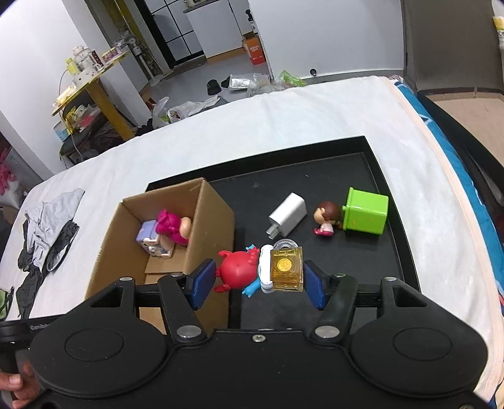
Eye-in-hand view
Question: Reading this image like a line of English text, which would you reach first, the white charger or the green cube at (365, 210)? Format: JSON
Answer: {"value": "the white charger"}

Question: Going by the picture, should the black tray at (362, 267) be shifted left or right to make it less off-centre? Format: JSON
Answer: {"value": "left"}

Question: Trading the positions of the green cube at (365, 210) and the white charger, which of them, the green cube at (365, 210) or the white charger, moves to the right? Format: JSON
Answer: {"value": "the white charger"}

